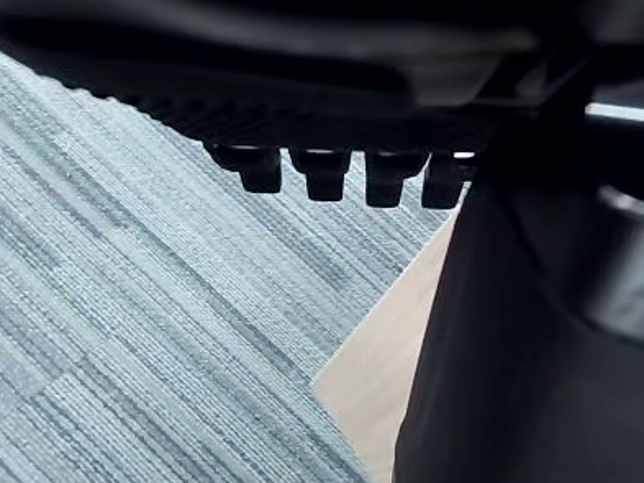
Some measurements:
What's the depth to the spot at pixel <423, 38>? About 45 mm
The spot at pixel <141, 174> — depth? About 585 mm
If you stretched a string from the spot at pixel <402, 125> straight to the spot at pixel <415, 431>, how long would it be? About 41 mm
